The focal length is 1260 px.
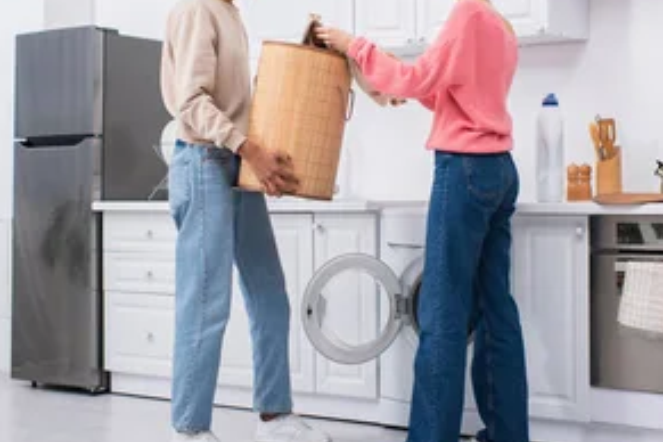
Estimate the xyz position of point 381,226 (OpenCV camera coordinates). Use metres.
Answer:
(0.17, 0.02, 4.32)

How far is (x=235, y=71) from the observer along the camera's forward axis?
12.0 feet

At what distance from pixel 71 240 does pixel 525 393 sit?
229 centimetres

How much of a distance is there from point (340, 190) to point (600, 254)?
4.65ft

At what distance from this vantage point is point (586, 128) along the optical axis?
4.50m

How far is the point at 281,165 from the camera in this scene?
3.50 m

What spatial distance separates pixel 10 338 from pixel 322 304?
2.07 m

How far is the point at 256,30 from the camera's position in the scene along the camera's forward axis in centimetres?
511

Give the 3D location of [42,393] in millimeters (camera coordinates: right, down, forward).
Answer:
(-1192, 708, 5223)

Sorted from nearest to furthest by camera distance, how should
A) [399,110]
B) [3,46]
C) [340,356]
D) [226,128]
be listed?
1. [226,128]
2. [340,356]
3. [399,110]
4. [3,46]

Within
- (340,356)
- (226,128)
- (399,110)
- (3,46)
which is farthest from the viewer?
(3,46)

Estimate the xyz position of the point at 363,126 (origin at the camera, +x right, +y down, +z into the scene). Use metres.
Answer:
(0.13, -0.38, 5.10)

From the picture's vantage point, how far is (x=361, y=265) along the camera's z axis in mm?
4177

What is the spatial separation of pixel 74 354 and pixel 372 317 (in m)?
1.53

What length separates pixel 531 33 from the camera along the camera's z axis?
4329 mm

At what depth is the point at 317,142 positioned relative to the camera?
3547mm

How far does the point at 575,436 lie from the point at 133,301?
76.9 inches

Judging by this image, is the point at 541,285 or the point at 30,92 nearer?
the point at 541,285

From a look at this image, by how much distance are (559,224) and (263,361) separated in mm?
1012

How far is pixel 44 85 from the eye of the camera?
531 cm

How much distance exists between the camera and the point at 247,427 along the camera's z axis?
4.35m

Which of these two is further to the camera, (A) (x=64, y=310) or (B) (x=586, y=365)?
(A) (x=64, y=310)

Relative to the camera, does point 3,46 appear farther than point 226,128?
Yes
